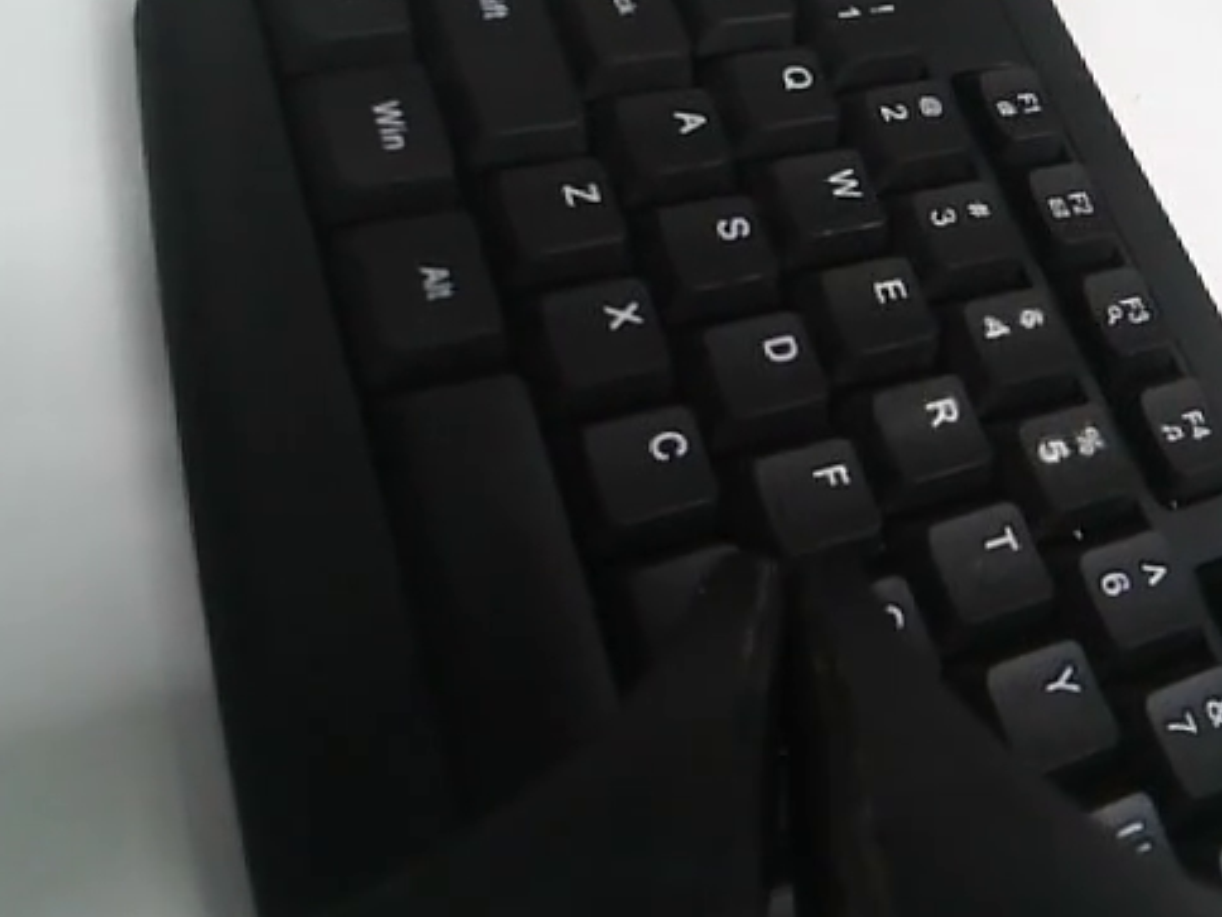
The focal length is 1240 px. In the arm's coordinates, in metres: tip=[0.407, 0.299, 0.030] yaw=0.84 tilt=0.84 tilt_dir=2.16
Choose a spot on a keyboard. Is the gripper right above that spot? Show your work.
Keyboard: pixel (617, 241)
Spot straight below the gripper: (719, 750)
Error right in the image ≈ -0.016 m
Error up in the image ≈ 0.065 m
Image right, in the arm's axes = (cos(yaw), sin(yaw)) = (cos(0.84), sin(0.84)) = (0.667, 0.745)
Image up, in the arm's axes = (-sin(yaw), cos(yaw)) = (-0.745, 0.667)
Move = error right * image right + error up * image up = -0.016 * (0.667, 0.745) + 0.065 * (-0.745, 0.667) = (-0.059, 0.031) m
New position = tip + move = (0.407, 0.299) + (-0.059, 0.031) = (0.348, 0.330) m
Length of the move = sqrt((-0.059)^2 + 0.031^2) = 0.067 m
Lined up (within 0.02 m)? 0.067 >= 0.02, so no
